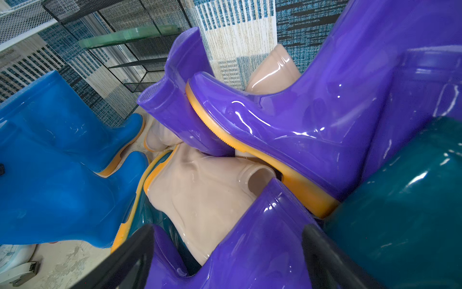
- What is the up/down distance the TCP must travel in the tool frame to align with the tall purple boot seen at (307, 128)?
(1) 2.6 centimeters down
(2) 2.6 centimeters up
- (2) 2.6 centimeters up
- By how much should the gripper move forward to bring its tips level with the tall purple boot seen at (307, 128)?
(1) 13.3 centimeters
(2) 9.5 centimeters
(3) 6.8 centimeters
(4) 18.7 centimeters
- (2) 9.5 centimeters
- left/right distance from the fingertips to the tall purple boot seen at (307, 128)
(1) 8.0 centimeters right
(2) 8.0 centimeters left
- (1) 8.0 centimeters right
